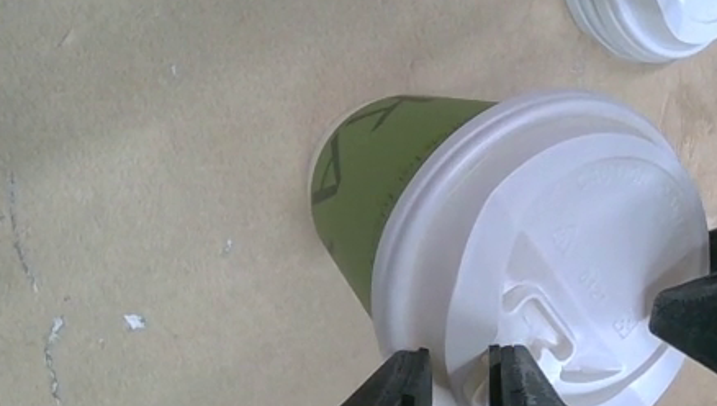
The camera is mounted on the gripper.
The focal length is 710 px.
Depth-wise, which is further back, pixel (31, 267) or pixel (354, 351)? Pixel (354, 351).
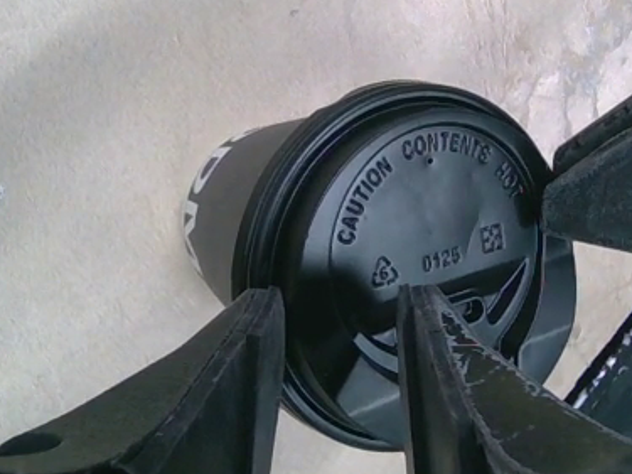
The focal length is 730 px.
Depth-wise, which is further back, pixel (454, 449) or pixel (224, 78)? Pixel (224, 78).
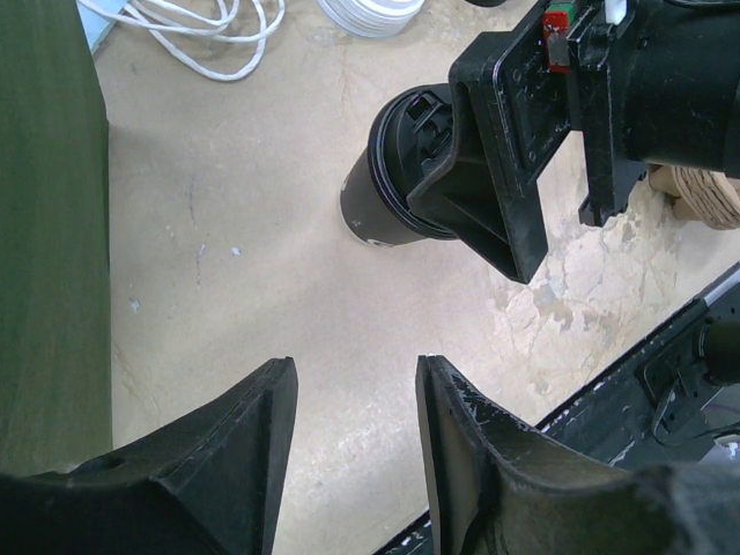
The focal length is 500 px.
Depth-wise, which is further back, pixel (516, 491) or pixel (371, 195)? Pixel (371, 195).
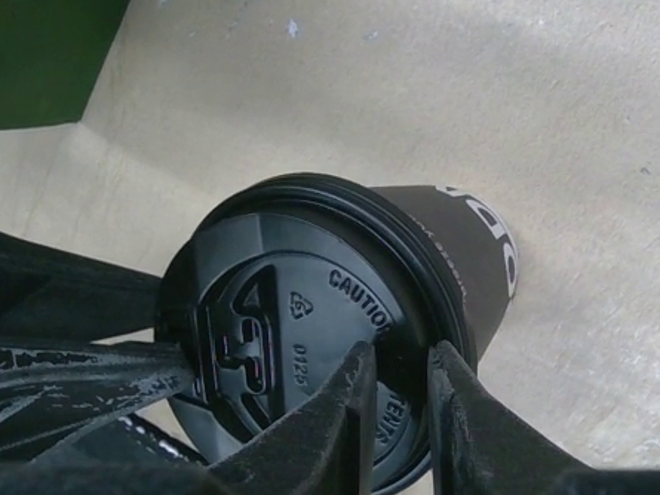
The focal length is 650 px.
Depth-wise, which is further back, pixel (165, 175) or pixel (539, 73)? Pixel (165, 175).
